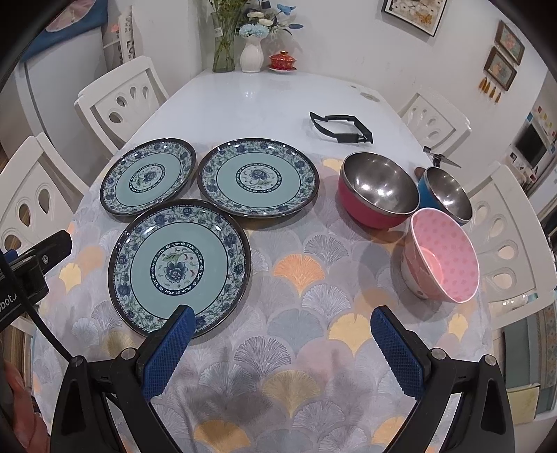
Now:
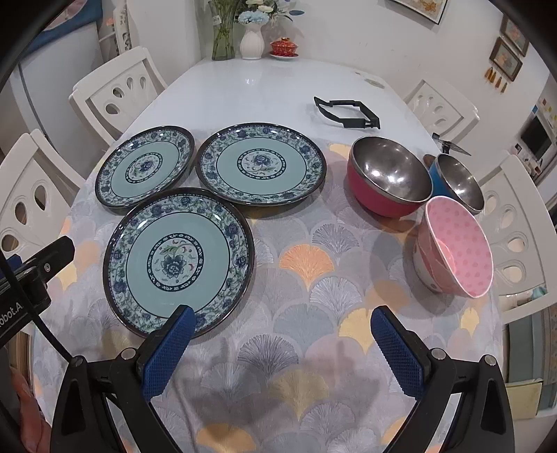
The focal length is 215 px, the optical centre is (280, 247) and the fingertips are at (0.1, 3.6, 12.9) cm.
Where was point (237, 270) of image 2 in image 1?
[234, 276]
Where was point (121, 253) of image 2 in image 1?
[126, 259]
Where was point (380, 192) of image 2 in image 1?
[368, 205]
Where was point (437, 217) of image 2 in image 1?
[424, 228]
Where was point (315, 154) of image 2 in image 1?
[309, 169]
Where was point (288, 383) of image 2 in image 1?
[281, 382]
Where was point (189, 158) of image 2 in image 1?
[191, 171]
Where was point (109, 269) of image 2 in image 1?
[114, 273]
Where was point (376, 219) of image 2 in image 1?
[365, 230]
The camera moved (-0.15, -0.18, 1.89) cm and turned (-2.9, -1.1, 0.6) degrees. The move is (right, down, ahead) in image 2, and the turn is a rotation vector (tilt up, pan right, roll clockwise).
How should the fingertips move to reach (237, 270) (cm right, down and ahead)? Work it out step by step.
In image 1: (234, 276)
Lens distortion: small
Corrected for the turn = (234, 276) rotated by (2.9, 1.1, -0.6) degrees = (239, 265)
Shift in y = 265 - 270 = -5 px, too small to triangulate
Estimated depth ~ 20.7 cm
Right of the camera = (x - centre x) * depth / focal length = (237 - 280) * 20.7 / 215 = -4.1 cm
Down from the camera = (y - centre y) * depth / focal length = (270 - 247) * 20.7 / 215 = 2.2 cm
From the fingertips = (right, down, depth) - fingertips = (-4.1, 2.2, 20.7) - (0.1, 3.6, 12.9) = (-4.2, -1.4, 7.8) cm
Between the fingers? no
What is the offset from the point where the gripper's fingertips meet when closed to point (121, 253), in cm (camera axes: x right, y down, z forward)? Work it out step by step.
In image 1: (126, 259)
Lens distortion: too large to triangulate
Estimated depth ~ 19.9 cm
Right of the camera ~ -18.3 cm
Down from the camera ~ 0.8 cm
From the fingertips = (right, down, depth) - fingertips = (-18.3, 0.8, 19.9) - (0.1, 3.6, 12.9) = (-18.4, -2.8, 7.0) cm
Between the fingers? no
